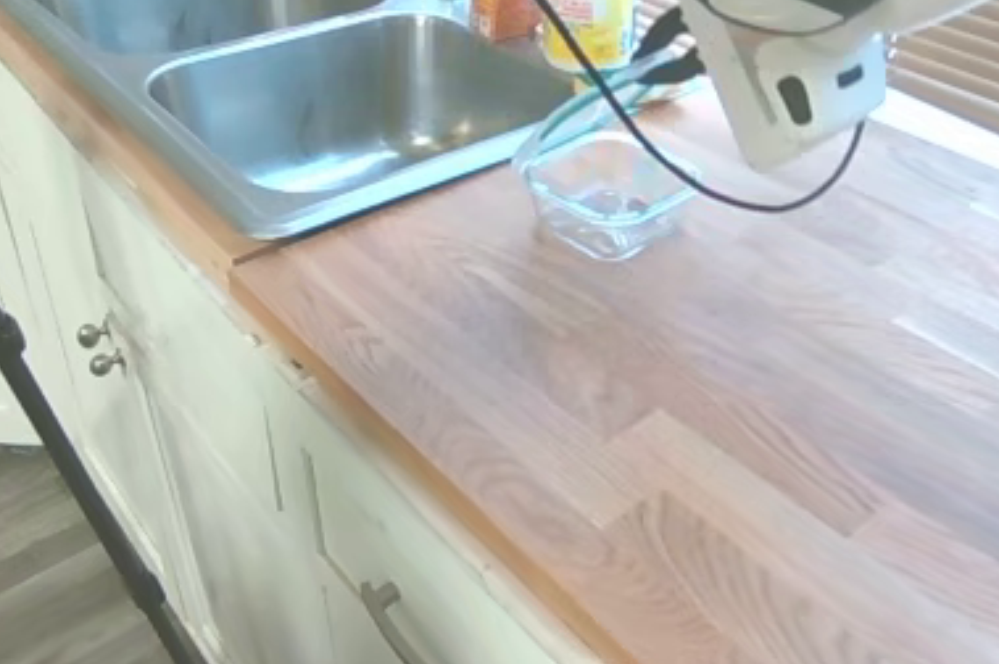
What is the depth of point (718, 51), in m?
0.680
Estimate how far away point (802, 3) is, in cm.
49.9
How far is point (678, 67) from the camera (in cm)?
73.6
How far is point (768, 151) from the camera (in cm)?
67.0
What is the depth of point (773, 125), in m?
0.664
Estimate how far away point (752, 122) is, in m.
0.677
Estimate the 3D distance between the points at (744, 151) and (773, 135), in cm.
3.5
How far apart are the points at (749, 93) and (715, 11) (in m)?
0.154
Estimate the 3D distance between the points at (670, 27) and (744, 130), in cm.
9.5
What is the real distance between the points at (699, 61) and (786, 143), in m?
0.100
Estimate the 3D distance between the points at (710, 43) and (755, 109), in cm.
5.3
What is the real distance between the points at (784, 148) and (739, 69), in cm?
6.0
